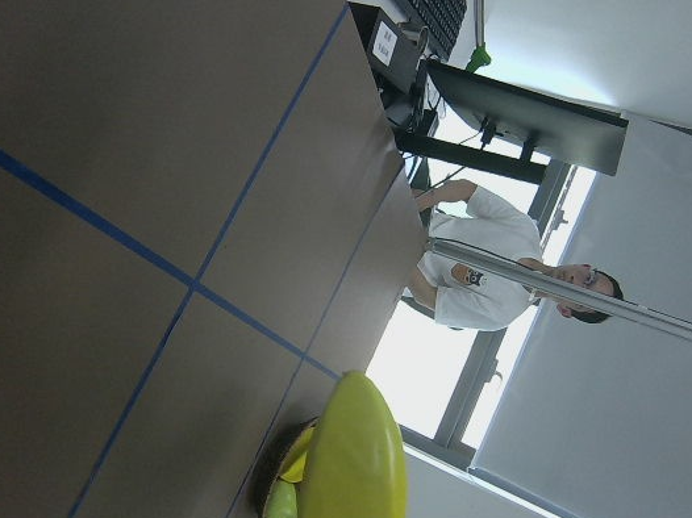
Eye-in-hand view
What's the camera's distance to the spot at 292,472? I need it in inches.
40 in

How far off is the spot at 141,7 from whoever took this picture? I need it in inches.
19 in

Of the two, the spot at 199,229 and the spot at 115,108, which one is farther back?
the spot at 199,229

